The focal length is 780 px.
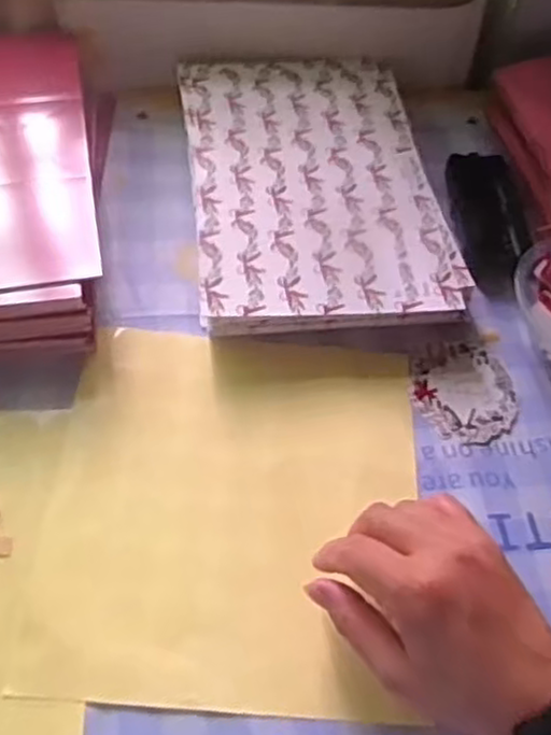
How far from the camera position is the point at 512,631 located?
0.368m

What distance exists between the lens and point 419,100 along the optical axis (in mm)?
691

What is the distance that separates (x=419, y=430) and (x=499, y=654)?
174mm

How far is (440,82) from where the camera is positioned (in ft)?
2.277

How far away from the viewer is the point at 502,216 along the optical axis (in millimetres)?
609

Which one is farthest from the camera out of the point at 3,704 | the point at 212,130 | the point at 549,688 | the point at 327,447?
the point at 212,130

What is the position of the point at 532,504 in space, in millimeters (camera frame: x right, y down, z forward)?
(155, 80, 492)

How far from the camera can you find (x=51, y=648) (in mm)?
421

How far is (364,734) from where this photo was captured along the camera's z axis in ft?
1.365

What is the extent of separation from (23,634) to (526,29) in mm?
604

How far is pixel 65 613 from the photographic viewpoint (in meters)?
0.430

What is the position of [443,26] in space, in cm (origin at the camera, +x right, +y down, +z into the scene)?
(14.8, -30.0, 65.2)

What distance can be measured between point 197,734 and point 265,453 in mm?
152

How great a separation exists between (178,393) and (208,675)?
16.3cm

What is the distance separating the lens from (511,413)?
1.715ft

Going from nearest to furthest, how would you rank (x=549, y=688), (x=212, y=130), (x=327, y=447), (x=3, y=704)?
(x=549, y=688) < (x=3, y=704) < (x=327, y=447) < (x=212, y=130)

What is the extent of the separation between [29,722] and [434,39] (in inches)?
23.04

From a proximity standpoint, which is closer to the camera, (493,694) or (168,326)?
(493,694)

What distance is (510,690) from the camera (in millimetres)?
359

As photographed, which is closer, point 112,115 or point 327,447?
point 327,447

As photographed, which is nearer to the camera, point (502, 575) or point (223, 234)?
point (502, 575)

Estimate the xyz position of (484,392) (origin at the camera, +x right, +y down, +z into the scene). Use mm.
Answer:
(140, 14, 530)

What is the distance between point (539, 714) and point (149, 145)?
484 millimetres
